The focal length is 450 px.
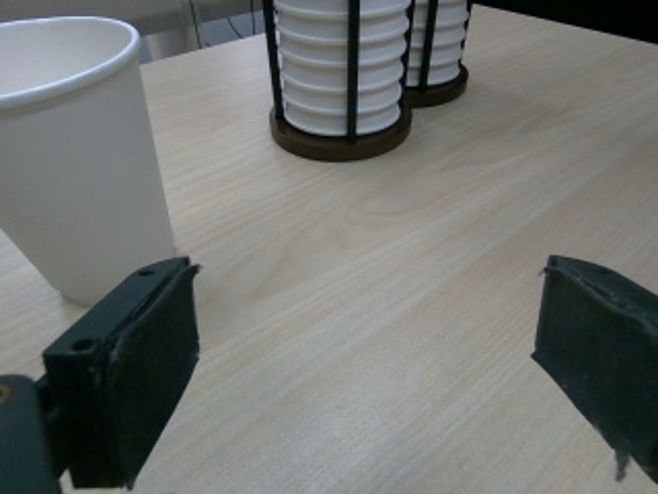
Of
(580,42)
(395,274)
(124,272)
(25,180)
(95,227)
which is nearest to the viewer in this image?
(25,180)

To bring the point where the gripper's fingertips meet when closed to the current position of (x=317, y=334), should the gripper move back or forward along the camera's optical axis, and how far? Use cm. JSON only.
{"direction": "forward", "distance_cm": 8.2}

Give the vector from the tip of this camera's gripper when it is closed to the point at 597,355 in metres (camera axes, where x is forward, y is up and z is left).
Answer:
(-0.034, -0.012, -0.037)

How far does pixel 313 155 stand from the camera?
0.975 ft

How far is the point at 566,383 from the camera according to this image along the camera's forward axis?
8.8cm

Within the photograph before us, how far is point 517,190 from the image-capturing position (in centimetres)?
27.1

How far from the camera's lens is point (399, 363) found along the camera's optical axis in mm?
184

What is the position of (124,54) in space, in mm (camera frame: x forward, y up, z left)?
(156, 67, 72)

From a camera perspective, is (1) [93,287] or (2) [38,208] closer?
(2) [38,208]

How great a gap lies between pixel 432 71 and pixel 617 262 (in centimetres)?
20.0

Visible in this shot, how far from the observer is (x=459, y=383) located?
176mm

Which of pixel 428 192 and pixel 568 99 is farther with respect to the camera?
pixel 568 99

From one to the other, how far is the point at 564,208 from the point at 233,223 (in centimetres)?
19.1

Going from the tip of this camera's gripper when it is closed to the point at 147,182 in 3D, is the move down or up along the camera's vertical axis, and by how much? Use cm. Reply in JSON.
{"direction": "up", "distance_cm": 3.5}

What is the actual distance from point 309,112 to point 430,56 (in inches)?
4.58

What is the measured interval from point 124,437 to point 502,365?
0.507 ft

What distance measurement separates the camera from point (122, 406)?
67 millimetres

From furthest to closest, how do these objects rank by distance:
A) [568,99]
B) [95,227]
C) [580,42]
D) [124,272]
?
[580,42] → [568,99] → [124,272] → [95,227]

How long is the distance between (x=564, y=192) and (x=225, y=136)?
0.232m

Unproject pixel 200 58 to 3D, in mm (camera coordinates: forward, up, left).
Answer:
(448, 189, 129)

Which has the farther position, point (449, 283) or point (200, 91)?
point (200, 91)

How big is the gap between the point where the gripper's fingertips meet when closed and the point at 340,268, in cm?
11.2

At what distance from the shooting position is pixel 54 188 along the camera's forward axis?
0.521 ft

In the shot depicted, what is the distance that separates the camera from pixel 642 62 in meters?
0.416

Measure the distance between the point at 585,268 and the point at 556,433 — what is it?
0.333ft

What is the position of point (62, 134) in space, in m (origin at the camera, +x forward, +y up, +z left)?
(0.148, 0.037, 0.088)

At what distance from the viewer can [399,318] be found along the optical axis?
202mm
